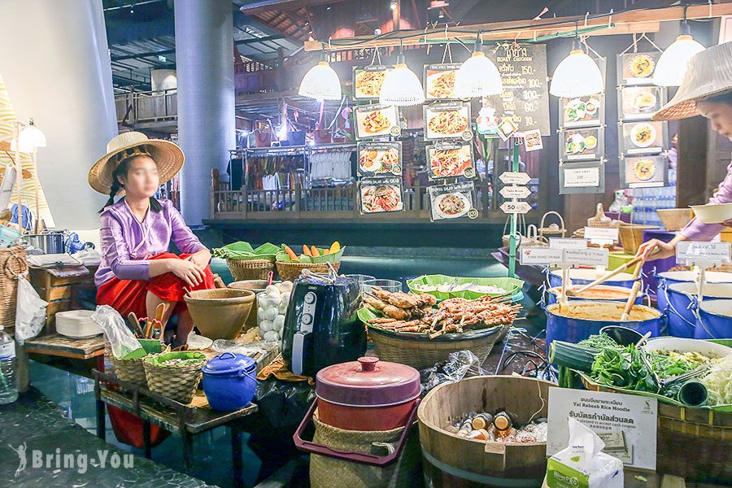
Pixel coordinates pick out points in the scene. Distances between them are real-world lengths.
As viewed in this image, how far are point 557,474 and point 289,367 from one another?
1569 mm

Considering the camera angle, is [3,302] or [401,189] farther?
[401,189]

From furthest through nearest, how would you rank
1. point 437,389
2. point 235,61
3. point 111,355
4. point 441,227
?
point 235,61 → point 441,227 → point 111,355 → point 437,389

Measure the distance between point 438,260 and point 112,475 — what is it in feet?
31.1

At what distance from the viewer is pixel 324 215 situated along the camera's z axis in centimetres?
1179

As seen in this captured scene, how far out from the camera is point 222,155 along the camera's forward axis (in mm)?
13156

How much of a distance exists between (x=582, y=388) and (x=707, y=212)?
1262mm

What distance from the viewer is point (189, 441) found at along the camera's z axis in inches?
84.4

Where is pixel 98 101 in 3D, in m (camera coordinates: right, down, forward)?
(-3.61, -1.92, 6.69)

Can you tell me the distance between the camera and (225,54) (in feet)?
42.3

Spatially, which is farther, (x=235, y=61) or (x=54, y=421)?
(x=235, y=61)

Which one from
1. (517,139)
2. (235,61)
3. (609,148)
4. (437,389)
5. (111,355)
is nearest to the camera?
(437,389)

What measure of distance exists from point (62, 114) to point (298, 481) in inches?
238

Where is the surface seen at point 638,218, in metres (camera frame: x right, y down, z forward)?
(3.81, -0.36, 6.95)

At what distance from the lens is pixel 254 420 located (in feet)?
7.57

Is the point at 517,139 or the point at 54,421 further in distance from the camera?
the point at 517,139

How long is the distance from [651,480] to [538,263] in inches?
52.5

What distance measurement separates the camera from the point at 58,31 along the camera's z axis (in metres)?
6.27

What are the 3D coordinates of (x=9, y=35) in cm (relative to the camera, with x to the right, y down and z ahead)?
(-430, -251, 599)

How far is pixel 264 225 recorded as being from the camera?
12.5 metres

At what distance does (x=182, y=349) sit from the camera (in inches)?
112

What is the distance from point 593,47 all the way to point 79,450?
750cm

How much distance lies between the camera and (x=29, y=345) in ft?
11.2
